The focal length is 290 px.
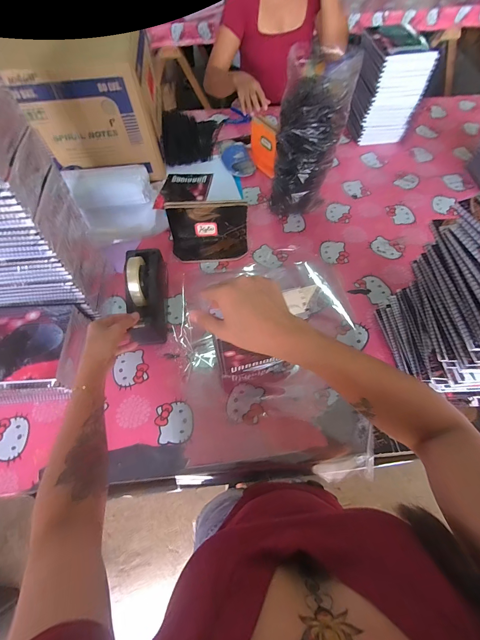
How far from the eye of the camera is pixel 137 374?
615mm

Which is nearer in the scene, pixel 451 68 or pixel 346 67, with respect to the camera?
pixel 346 67

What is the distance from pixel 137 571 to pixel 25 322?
1173mm

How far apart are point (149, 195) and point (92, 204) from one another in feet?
0.530

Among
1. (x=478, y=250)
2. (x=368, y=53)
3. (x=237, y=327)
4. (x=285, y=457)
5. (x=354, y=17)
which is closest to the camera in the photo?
(x=237, y=327)

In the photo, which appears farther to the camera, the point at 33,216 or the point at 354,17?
the point at 354,17

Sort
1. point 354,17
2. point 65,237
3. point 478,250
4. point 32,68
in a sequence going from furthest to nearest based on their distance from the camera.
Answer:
point 354,17 → point 32,68 → point 65,237 → point 478,250

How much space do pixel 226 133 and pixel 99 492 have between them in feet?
3.613

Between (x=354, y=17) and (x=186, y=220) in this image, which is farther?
(x=354, y=17)

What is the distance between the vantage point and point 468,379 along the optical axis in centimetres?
45.7

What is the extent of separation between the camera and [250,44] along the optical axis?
1077mm

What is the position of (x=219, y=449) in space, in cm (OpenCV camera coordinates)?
(-4.1, 25.5, 56.4)

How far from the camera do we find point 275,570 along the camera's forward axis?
230mm

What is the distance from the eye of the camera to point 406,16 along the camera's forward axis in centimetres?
179.0

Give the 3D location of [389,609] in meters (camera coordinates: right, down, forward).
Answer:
(0.095, 0.185, 0.183)

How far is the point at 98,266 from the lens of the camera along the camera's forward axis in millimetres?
654

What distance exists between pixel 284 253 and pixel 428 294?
365 millimetres

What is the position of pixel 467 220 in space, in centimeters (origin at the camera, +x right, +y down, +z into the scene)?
(30.5, -13.3, 38.4)

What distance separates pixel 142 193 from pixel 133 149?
0.130 m

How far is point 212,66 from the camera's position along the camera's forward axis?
1074mm

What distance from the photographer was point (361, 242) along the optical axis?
792 mm

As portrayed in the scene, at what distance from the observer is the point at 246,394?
1.921 feet

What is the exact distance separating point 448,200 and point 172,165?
2.841ft
